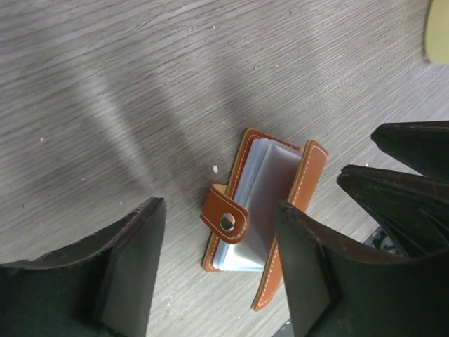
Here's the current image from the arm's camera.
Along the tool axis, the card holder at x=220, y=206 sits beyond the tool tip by 0.7 cm.
